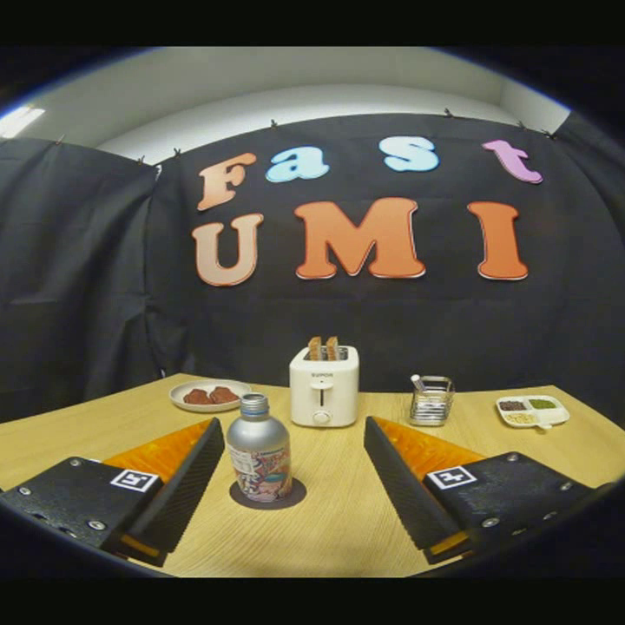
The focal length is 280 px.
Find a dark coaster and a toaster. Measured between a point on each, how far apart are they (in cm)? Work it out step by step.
Dark coaster: at (291, 500), depth ≈ 30.3 cm
Toaster: at (322, 378), depth ≈ 50.4 cm
Offset across the image ≈ 16.1 cm
Depth offset = 50.4 - 30.3 = 20.1 cm
Distance = sqrt(offset across the image^2 + depth offset^2) = sqrt(16.1^2 + 20.1^2) = 25.8 cm
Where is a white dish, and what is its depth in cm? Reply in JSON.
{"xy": [206, 384], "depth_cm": 78.2}
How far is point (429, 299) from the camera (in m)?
0.707
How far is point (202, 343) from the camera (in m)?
1.033
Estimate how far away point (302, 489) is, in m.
0.328
